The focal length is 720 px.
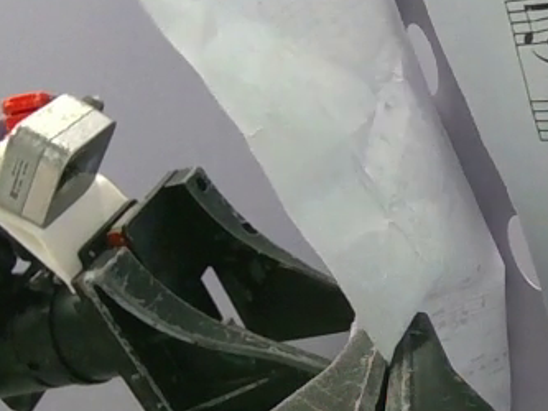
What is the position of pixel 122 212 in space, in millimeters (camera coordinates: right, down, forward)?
(-68, 4, 355)

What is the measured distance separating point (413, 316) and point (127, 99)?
2.329 ft

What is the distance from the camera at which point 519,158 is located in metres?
0.12

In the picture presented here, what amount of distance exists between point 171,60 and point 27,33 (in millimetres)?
141

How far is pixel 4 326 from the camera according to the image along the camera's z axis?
0.37m

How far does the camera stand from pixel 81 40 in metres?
0.77

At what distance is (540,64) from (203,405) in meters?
0.25

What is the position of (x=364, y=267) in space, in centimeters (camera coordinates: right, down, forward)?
(1.5, 1.0, 12.0)

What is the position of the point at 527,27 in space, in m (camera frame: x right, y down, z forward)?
(0.037, -0.027, 0.102)

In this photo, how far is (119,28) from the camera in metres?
0.78

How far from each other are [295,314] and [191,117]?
0.50 meters

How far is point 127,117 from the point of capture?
2.651 ft

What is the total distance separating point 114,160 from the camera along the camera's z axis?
81.2cm

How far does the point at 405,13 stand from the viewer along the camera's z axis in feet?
0.41

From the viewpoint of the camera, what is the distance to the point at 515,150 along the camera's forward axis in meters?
0.12

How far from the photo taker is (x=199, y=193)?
374 mm

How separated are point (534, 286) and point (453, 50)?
1.95 inches
